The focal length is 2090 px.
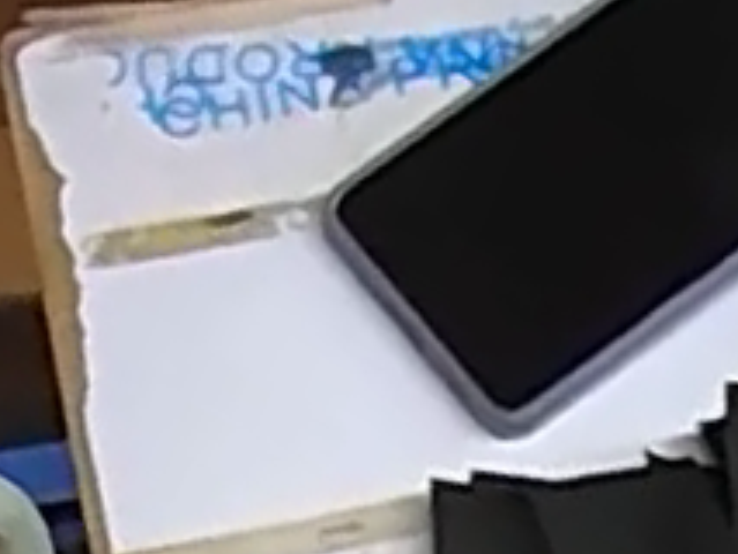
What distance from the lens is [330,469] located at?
52.0 centimetres

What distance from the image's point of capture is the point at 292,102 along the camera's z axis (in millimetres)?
538

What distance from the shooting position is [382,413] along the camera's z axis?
1.677 ft

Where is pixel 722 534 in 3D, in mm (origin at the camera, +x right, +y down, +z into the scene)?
(74, 54, 444)

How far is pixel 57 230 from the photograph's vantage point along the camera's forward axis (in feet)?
1.69

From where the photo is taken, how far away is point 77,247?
519 mm

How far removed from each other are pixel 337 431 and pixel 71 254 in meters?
0.08

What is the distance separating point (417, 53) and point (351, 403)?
94mm

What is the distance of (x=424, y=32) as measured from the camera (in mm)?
547

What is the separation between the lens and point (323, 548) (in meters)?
0.48

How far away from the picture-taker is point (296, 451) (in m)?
0.53

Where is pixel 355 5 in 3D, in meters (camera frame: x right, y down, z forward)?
(-0.004, -0.072, 0.553)

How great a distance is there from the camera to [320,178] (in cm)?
52.2

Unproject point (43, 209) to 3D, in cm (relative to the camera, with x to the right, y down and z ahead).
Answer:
(-8.3, -1.7, 52.6)

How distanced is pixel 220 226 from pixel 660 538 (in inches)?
5.45
